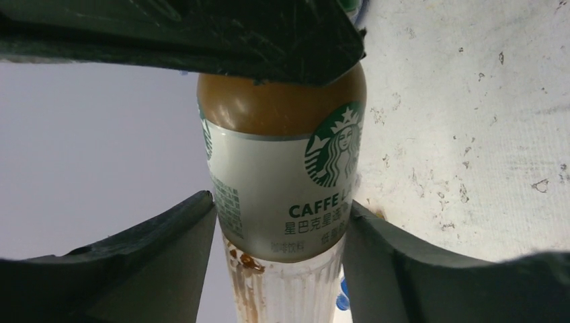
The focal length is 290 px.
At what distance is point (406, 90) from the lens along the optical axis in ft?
1.261

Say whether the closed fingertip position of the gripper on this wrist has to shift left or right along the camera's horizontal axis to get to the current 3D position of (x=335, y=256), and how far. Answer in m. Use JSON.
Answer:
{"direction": "right", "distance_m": 0.024}

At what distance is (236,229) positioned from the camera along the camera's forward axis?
95mm

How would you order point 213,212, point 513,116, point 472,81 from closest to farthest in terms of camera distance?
point 213,212, point 513,116, point 472,81

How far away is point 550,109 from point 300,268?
27.3 cm

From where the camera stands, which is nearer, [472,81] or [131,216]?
[472,81]

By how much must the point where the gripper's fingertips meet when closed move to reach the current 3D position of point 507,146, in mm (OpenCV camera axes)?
(222, -35, 129)

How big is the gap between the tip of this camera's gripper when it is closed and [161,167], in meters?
0.602

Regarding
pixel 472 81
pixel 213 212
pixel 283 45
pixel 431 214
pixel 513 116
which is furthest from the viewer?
pixel 431 214

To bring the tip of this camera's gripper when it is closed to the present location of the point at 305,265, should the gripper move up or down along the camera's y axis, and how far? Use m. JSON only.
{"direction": "down", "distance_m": 0.017}

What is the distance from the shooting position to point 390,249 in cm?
7.7

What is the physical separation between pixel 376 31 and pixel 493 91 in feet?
0.647

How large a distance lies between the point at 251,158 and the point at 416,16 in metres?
0.369

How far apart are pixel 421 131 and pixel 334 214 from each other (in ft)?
1.089

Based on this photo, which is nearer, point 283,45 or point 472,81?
point 283,45

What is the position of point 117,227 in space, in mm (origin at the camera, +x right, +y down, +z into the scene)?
(-369, 138, 644)

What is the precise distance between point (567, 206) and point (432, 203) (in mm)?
143

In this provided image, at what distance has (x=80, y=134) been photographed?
63.3 centimetres

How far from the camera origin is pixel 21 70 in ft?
1.970

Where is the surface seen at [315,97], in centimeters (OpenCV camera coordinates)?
(0.8, -1.6, 6.8)

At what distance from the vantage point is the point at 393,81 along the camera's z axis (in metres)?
0.406

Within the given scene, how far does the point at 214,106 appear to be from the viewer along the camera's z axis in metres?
0.074

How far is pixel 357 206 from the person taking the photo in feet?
0.408

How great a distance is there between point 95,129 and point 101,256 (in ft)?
2.277

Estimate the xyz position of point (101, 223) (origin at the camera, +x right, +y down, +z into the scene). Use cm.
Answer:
(-40.1, 12.7, 63.5)

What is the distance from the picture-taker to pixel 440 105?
0.340 meters
